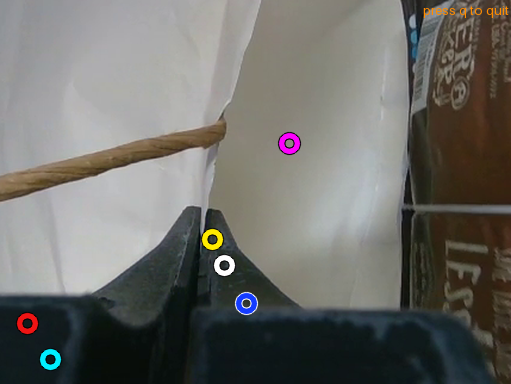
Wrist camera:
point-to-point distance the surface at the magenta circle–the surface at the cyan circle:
19.3 cm
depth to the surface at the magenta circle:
21.9 cm
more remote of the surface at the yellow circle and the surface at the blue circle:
the surface at the yellow circle
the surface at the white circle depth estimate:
9.6 cm
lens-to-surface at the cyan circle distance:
3.2 cm
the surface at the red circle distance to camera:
3.3 cm
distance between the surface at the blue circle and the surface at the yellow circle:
3.7 cm
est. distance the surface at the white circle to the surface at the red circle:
6.4 cm
